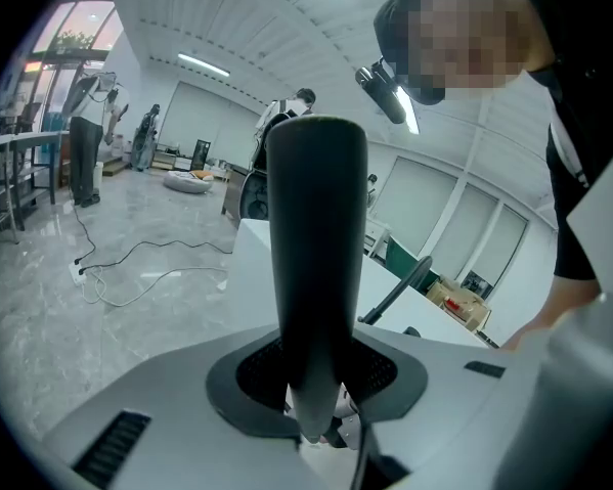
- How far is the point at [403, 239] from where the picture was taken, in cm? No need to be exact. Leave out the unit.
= 340
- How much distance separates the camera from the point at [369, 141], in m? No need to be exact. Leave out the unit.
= 3.63
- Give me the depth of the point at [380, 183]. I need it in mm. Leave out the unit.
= 3663
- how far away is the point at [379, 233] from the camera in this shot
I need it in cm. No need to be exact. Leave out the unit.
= 334
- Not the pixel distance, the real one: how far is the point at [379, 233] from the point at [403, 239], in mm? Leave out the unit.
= 722
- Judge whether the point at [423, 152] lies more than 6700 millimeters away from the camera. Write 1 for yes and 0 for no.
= 0
